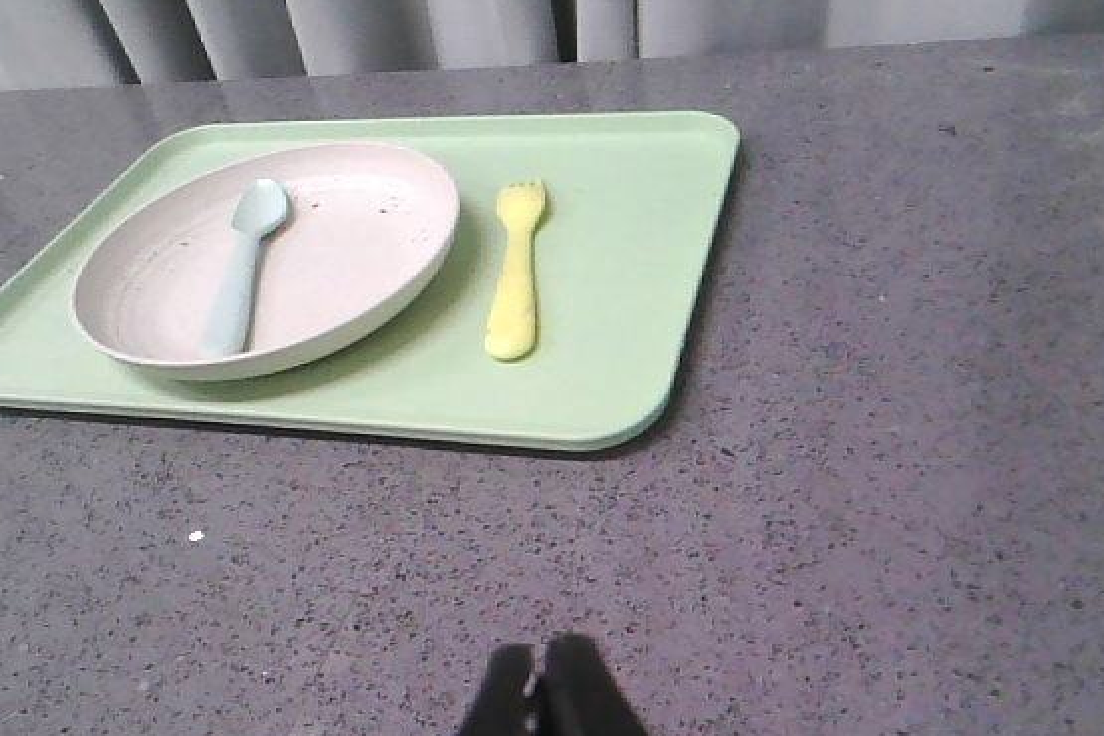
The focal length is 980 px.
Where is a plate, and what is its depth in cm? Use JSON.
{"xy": [367, 239], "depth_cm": 51.5}
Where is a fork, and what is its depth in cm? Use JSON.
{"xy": [522, 201], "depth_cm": 51.2}
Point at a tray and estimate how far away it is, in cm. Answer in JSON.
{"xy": [635, 182], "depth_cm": 52.0}
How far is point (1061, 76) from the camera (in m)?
0.532
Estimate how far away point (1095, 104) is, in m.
0.506
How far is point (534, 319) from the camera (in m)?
0.442
